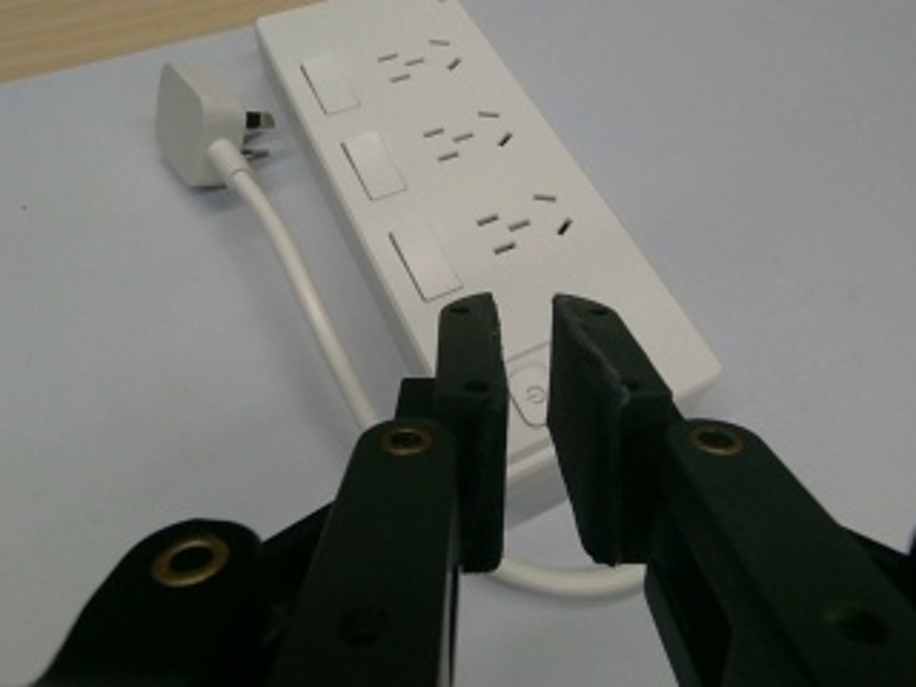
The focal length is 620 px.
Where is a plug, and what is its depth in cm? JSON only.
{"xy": [204, 118], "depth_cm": 21.3}
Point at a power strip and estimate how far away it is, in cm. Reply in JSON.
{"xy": [479, 213], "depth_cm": 21.7}
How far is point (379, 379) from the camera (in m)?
0.212
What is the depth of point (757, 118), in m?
0.286
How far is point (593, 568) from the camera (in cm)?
18.7
